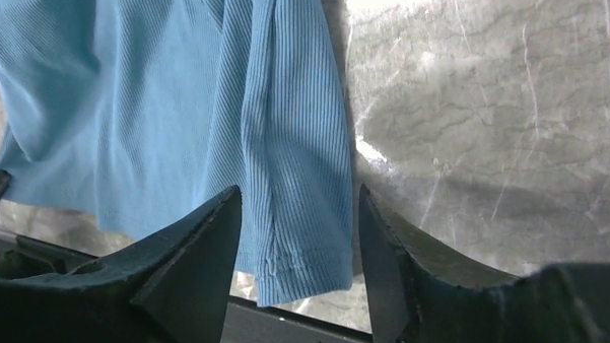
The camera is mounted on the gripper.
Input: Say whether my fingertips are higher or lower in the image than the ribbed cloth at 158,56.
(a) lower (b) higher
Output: (a)
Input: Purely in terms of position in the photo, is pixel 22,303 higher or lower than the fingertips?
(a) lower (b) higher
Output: (a)
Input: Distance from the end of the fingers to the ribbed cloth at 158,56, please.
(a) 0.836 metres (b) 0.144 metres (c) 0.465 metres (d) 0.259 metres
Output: (b)
